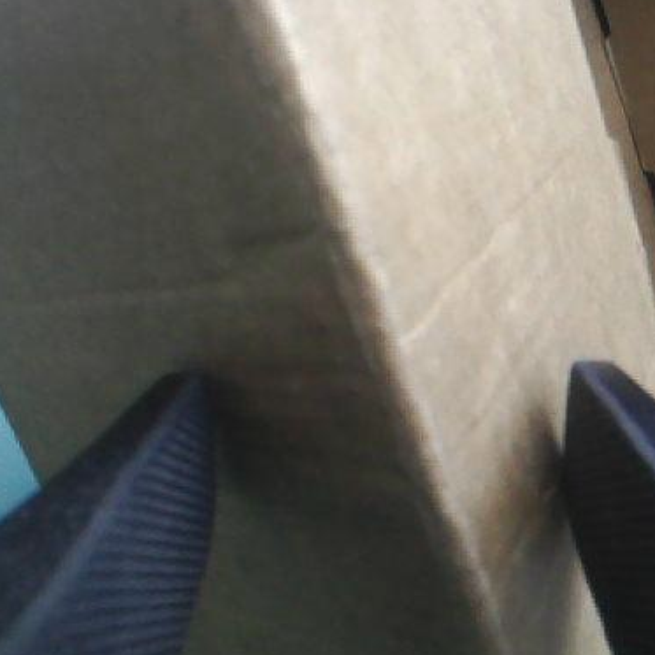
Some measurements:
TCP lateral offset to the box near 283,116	left by 12 mm
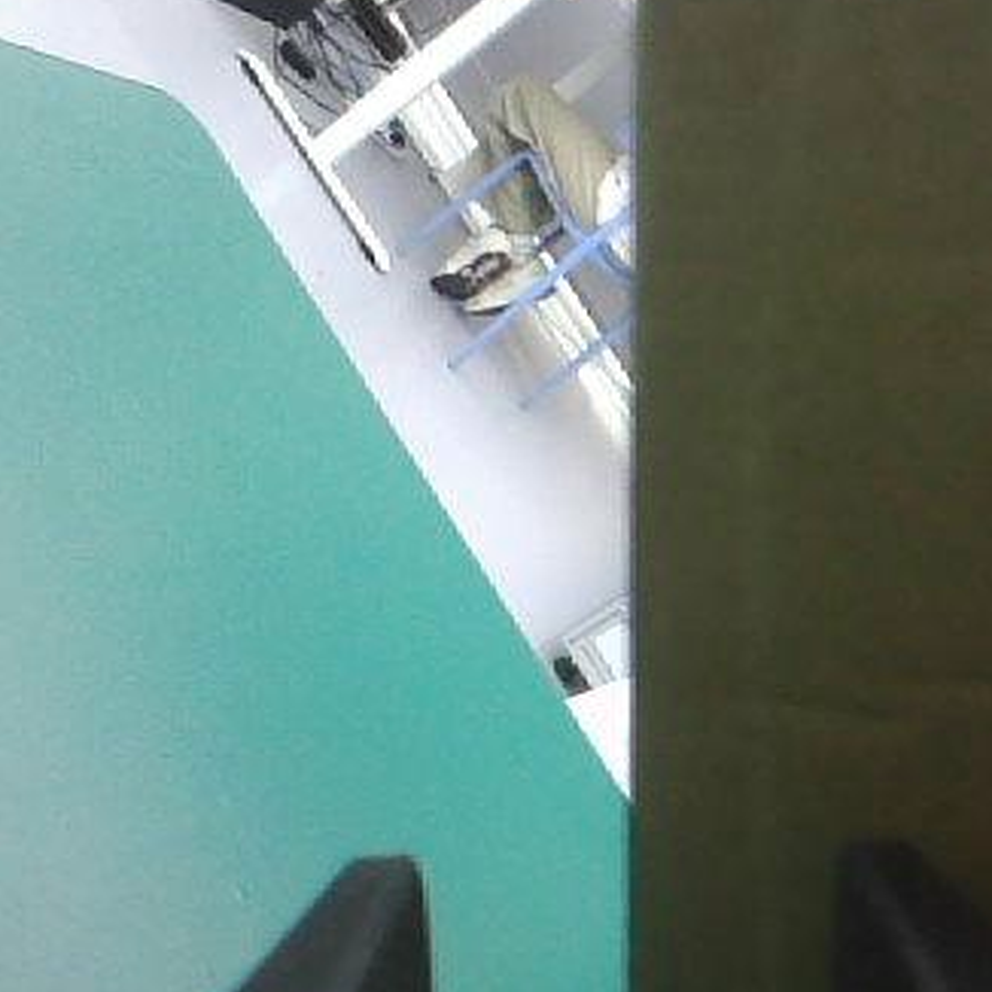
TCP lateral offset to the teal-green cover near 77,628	left by 171 mm
